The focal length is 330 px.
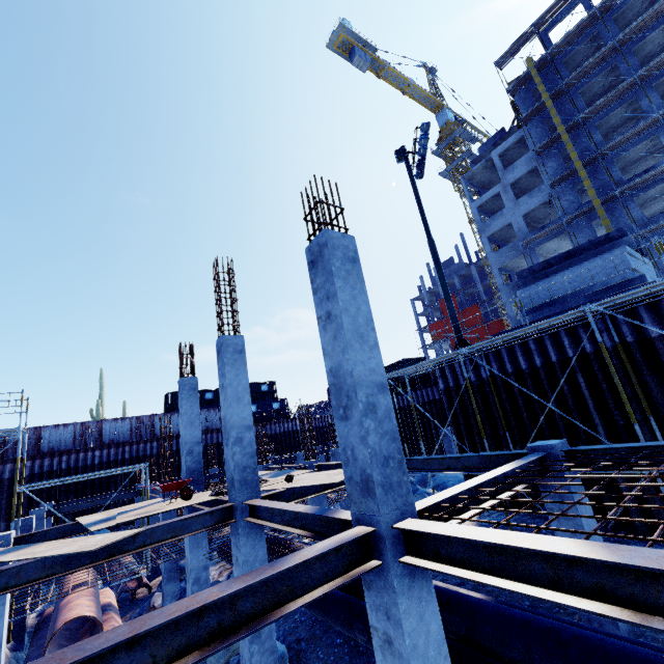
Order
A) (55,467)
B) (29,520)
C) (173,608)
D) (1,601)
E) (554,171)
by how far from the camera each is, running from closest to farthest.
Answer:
1. (173,608)
2. (1,601)
3. (29,520)
4. (55,467)
5. (554,171)

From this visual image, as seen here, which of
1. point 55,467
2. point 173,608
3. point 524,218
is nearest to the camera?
point 173,608

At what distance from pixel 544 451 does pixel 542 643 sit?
133 inches

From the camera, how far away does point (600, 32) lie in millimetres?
29703

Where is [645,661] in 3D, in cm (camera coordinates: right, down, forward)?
(372, 390, 394)

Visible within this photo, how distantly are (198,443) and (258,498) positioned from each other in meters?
5.27

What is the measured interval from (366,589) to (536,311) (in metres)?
14.1

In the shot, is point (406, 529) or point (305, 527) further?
point (305, 527)

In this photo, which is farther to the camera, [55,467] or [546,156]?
[546,156]

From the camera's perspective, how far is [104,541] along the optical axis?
6145 mm

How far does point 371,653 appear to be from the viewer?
27.0 ft

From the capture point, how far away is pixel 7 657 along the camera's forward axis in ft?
32.6

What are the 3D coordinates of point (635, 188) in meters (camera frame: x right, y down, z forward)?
(25.12, -11.90, 27.48)

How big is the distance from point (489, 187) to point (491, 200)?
18.0 feet

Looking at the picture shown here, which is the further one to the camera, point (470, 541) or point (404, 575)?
point (404, 575)

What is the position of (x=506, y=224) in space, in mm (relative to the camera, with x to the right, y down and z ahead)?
(18989, -11664, 36062)

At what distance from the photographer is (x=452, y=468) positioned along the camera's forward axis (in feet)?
29.8

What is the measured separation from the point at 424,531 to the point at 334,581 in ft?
3.71

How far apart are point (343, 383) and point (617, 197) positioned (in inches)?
1422

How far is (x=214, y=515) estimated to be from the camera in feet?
25.0

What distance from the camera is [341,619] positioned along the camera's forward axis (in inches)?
301

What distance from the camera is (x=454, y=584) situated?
9445 mm

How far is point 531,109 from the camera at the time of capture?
107 feet
